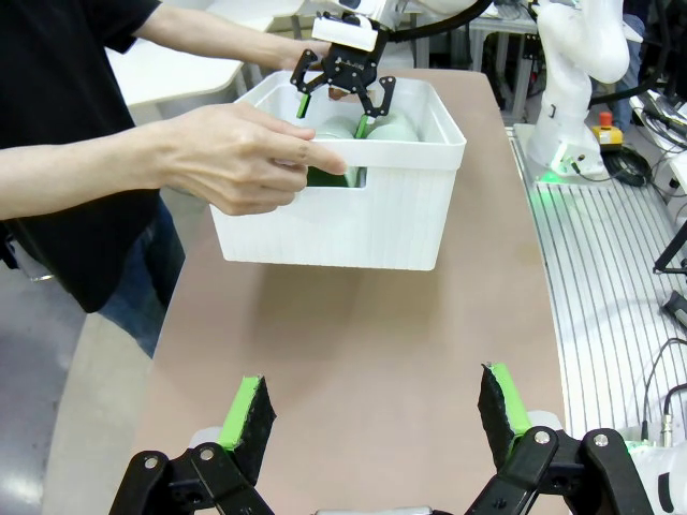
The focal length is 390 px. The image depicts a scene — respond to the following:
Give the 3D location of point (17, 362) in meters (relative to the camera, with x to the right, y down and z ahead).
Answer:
(-1.803, 0.538, 1.553)

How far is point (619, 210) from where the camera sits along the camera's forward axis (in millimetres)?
804

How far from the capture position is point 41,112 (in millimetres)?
379

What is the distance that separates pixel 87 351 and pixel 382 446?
172.7 cm

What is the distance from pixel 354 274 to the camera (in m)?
0.60

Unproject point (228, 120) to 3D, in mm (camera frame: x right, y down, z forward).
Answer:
(-88, -108, 271)

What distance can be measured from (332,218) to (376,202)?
2.04 inches

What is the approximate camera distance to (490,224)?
0.63m

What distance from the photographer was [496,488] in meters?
0.07

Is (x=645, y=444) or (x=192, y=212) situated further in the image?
(x=192, y=212)

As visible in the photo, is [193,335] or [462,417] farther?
[193,335]

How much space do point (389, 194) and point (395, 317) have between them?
0.22 m

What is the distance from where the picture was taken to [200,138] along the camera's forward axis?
26.9 cm

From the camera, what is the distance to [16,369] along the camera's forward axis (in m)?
1.53

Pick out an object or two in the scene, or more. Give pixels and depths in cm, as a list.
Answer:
- basket (354, 220): 41.9 cm

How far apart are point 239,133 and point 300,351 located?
1.135 feet

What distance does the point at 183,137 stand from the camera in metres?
0.27
